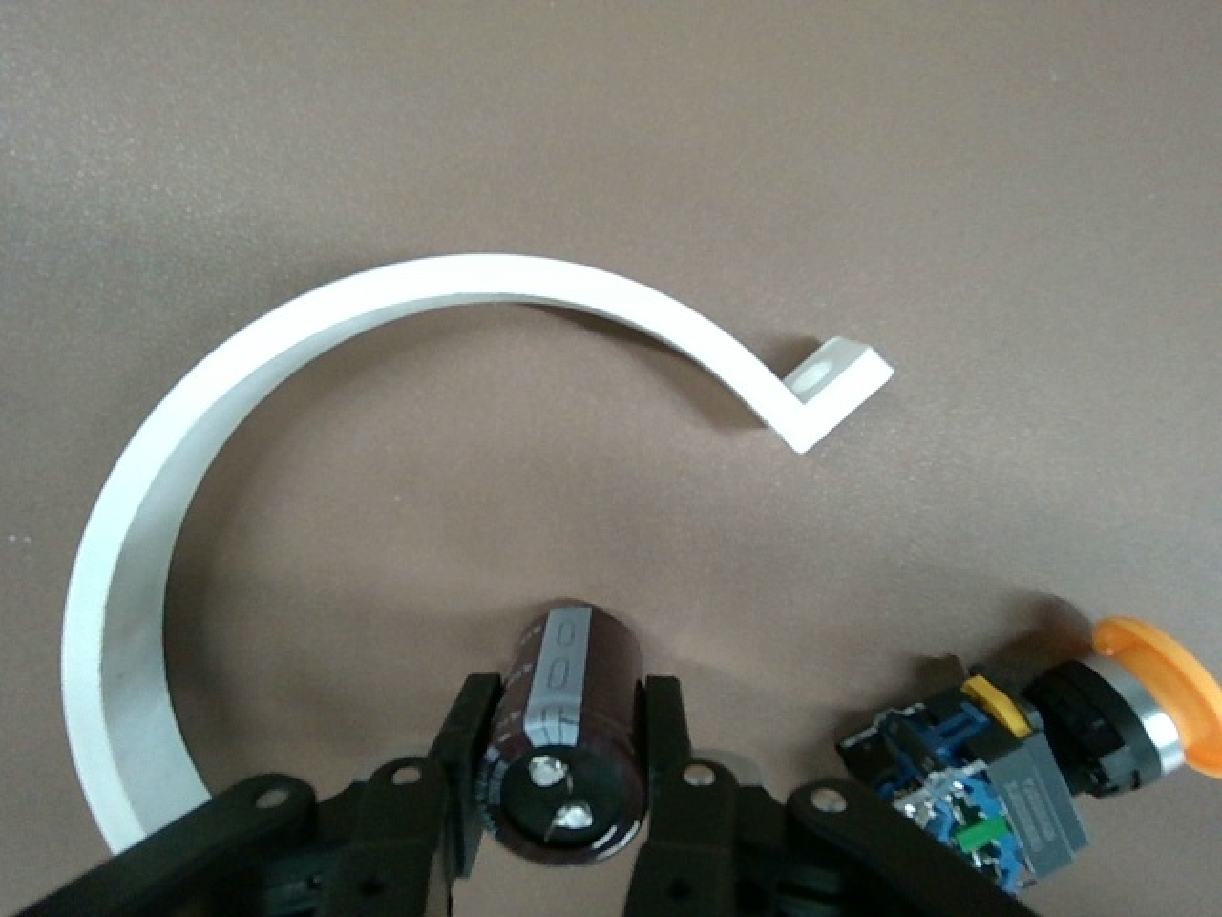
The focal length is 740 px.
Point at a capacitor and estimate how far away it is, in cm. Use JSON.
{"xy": [562, 774], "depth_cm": 11.9}
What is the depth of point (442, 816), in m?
0.11
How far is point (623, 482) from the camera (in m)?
0.16
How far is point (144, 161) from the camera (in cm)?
14.4
